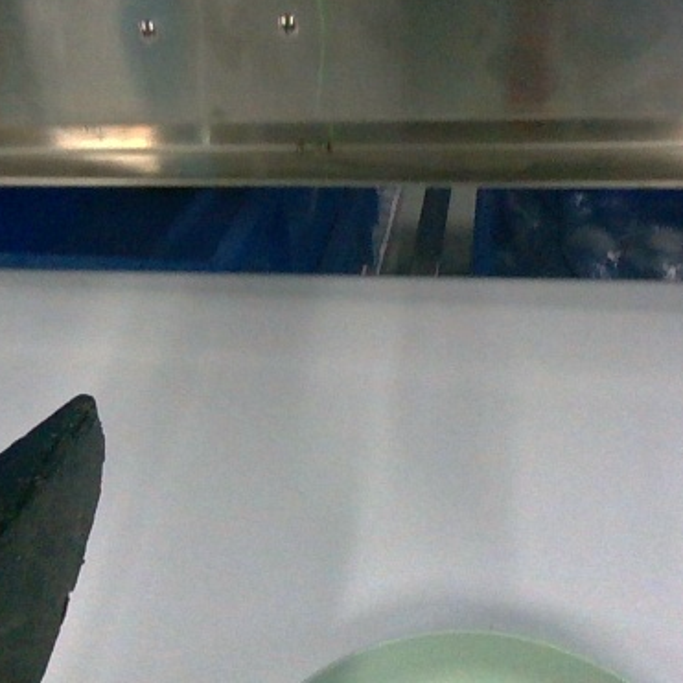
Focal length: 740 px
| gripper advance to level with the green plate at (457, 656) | 2.5 inches |
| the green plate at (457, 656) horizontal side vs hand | right |
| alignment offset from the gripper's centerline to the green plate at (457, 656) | right by 1.2 inches, down by 6.4 inches |
